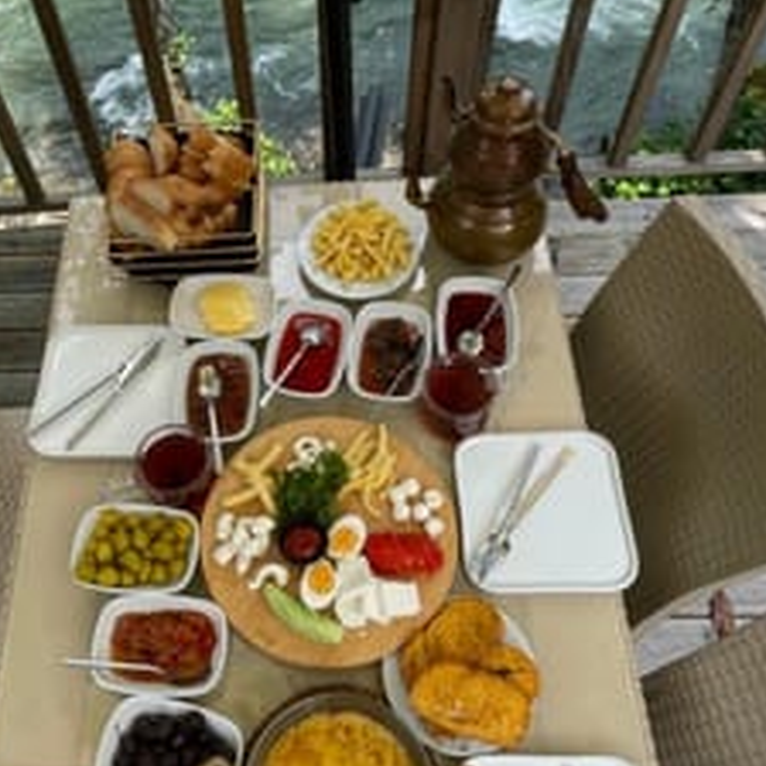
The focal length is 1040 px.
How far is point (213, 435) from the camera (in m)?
1.71
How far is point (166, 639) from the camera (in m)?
1.48
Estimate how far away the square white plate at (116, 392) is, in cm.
177.3
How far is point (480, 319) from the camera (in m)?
1.81
